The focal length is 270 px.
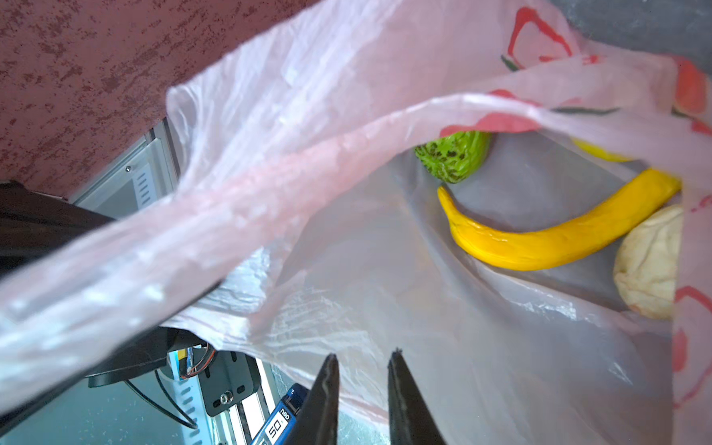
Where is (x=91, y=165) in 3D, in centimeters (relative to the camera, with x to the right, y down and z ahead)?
(-44.5, -9.0, 45.8)

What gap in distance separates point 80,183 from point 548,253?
0.691 meters

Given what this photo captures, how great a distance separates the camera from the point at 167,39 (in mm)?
357

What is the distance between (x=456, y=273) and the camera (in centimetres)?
25.5

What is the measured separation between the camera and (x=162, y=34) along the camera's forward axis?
0.351m

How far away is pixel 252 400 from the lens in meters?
0.295

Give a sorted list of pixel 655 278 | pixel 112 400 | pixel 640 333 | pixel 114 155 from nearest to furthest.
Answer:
1. pixel 655 278
2. pixel 640 333
3. pixel 112 400
4. pixel 114 155

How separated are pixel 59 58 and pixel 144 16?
11.2 centimetres

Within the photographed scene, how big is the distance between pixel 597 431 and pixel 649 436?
0.099ft

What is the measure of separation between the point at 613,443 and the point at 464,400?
0.103m

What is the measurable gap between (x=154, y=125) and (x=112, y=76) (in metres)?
0.090

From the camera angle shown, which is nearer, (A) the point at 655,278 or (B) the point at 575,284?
(A) the point at 655,278

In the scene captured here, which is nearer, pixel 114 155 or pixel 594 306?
pixel 594 306

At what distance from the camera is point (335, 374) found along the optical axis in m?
0.081

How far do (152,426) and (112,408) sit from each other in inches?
3.00

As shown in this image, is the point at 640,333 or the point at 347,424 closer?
the point at 640,333

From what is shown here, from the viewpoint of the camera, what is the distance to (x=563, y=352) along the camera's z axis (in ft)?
0.716

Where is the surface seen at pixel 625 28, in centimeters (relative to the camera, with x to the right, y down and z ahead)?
(25.0, -16.8, 24.4)

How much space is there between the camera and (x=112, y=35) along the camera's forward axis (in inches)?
12.96

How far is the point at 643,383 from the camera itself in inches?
7.85

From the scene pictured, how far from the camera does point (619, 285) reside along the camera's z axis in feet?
0.626

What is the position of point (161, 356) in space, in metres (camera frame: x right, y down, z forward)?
(-0.154, 0.100, 0.219)

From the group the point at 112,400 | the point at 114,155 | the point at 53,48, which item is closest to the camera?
the point at 53,48
